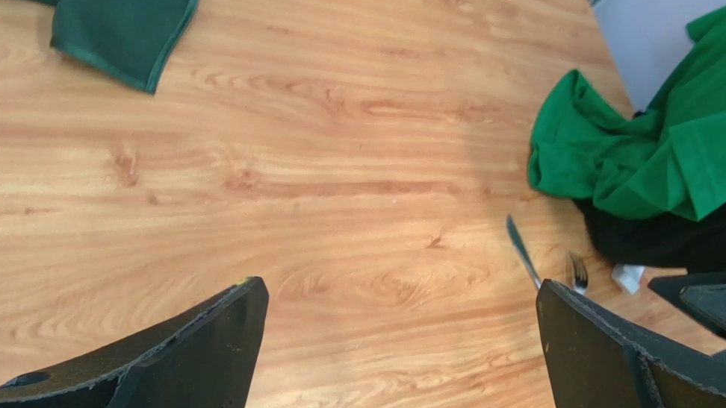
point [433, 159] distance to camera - 21.1 in
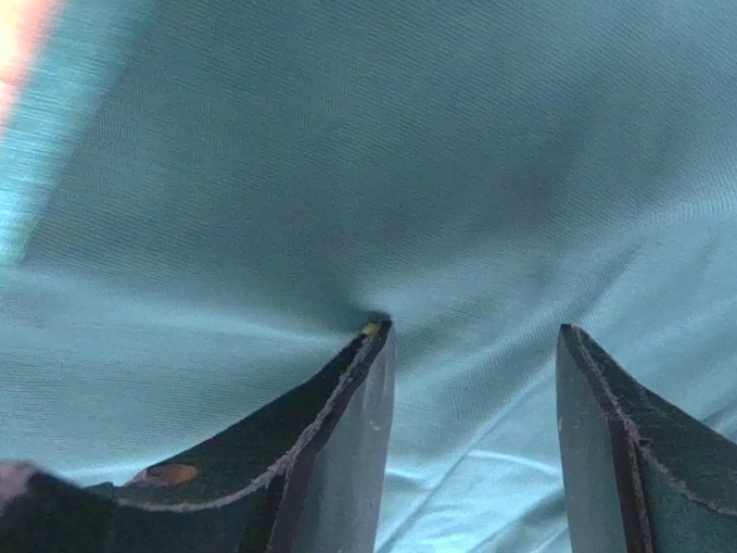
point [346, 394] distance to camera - 4.0 in
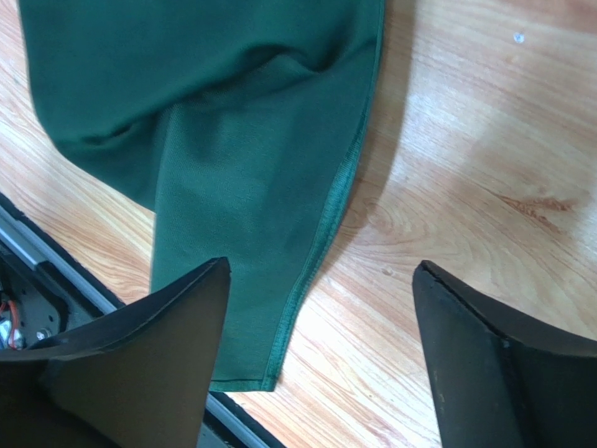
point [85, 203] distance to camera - 11.7 in
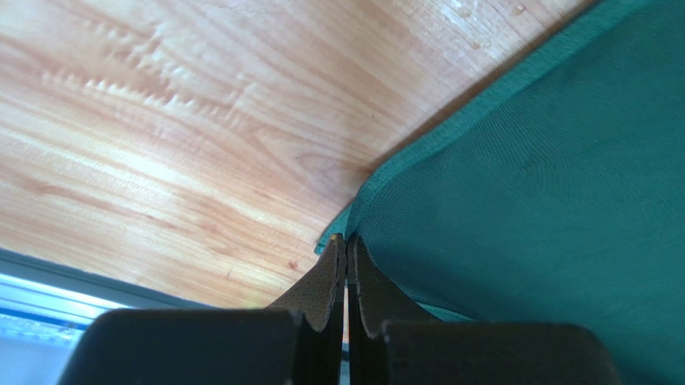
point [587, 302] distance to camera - 8.5 in
